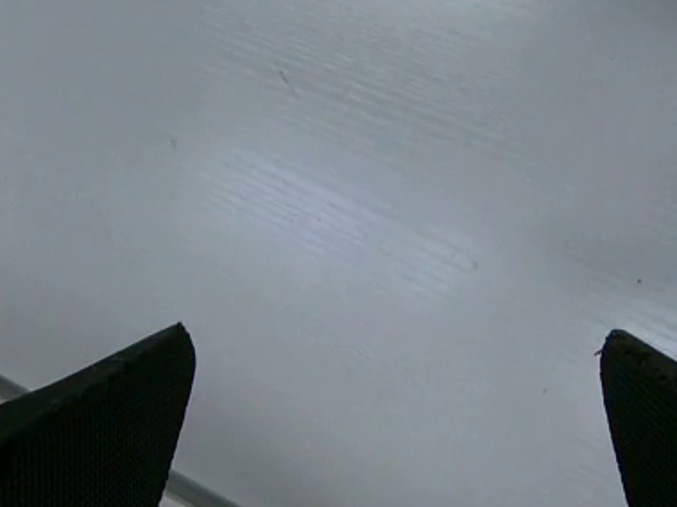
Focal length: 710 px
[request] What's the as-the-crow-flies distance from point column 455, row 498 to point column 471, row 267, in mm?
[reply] approx. 123 millimetres
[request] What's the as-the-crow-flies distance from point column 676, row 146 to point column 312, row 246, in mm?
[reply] approx. 166 millimetres
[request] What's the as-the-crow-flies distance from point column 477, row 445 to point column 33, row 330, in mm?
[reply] approx. 276 millimetres
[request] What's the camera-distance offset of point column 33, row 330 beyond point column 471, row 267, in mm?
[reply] approx. 142 millimetres
